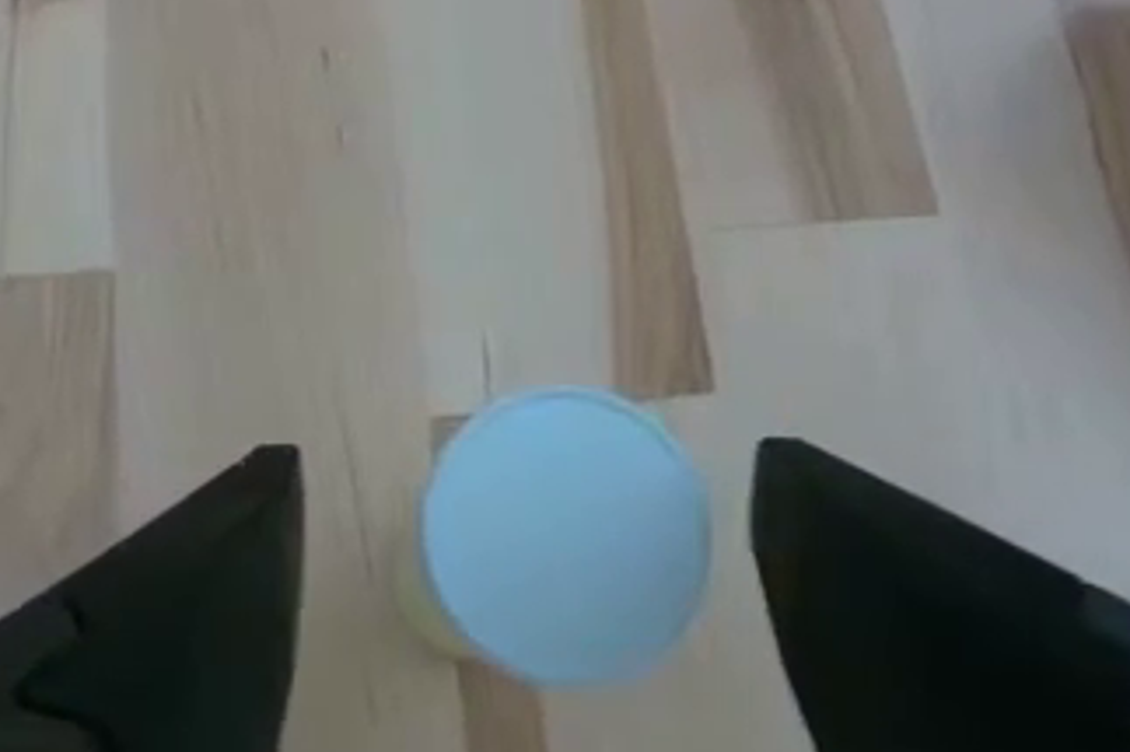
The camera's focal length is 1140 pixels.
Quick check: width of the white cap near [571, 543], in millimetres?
25

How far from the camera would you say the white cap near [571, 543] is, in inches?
3.9

